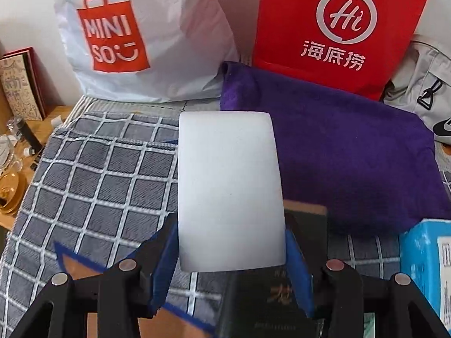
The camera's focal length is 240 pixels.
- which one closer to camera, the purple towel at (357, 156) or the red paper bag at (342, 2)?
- the red paper bag
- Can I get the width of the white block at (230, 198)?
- 4.7 cm
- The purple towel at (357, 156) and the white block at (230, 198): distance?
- 26.7 cm
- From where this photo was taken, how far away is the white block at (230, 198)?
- 10.6 cm
